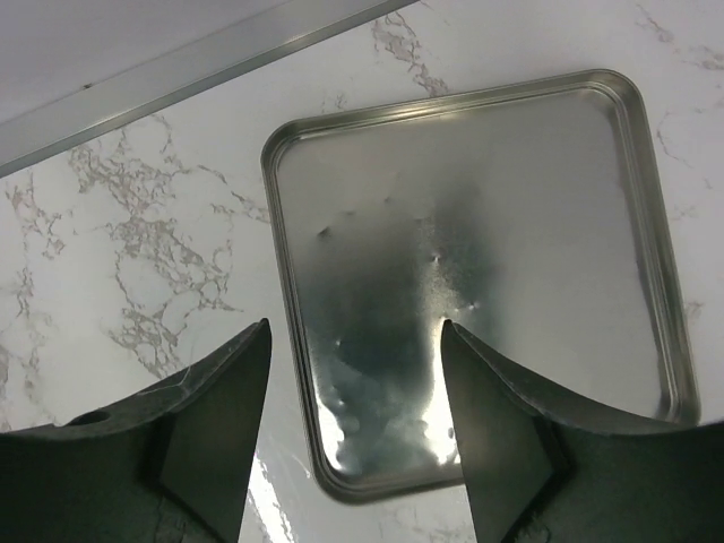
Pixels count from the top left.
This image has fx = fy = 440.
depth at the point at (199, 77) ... 229 mm.
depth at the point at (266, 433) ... 219 mm.
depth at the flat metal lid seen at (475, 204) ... 223 mm.
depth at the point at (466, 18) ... 227 mm.
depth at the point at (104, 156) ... 225 mm.
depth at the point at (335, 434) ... 219 mm.
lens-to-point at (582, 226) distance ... 223 mm.
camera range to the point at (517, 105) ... 225 mm.
